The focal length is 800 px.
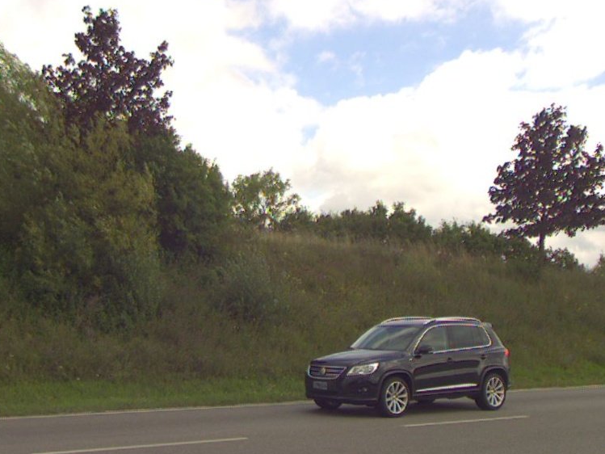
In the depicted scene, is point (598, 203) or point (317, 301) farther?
point (598, 203)

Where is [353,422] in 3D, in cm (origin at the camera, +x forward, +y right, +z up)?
(1175, 74, -278)

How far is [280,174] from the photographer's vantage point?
35.9 m

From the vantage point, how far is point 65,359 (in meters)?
16.4

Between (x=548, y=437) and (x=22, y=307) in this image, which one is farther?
(x=22, y=307)

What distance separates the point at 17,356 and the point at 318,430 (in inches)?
315

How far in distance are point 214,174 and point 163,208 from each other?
6.17 feet

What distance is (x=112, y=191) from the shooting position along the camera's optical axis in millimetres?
23104

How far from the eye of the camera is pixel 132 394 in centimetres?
1495

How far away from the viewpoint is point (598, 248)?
4851 centimetres

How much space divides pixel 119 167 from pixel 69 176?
3.39 meters

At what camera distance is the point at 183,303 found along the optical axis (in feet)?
66.6

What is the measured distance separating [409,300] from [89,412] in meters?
15.9

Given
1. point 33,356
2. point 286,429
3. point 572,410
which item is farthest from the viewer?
point 33,356

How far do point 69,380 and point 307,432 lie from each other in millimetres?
7217

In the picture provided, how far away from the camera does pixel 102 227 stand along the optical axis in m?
18.7

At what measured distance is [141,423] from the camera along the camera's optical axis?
11.0 meters

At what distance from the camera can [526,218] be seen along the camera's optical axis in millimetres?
34538

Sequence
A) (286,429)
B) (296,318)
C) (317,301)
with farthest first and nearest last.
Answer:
(317,301) → (296,318) → (286,429)

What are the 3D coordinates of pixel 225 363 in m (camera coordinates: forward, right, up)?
(19.04, -1.87, -3.18)

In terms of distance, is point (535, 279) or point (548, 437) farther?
point (535, 279)

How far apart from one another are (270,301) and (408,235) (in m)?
15.9

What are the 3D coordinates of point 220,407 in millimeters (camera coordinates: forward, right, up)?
(13643, -1422, -3019)
